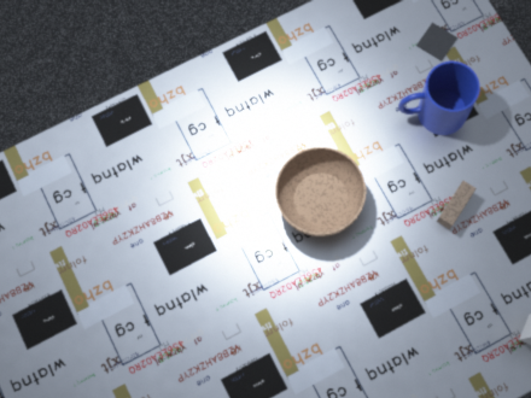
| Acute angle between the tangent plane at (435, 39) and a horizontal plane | 0° |
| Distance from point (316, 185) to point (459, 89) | 27.0 cm |
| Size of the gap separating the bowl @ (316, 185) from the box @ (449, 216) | 11.5 cm |
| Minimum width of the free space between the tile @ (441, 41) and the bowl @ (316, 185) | 23.8 cm |
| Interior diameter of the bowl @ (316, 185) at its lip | 12.7 cm |
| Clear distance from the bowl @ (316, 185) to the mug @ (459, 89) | 10.9 cm |
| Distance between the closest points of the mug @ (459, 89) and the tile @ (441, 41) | 4.7 cm |
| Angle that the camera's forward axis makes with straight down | 16° |
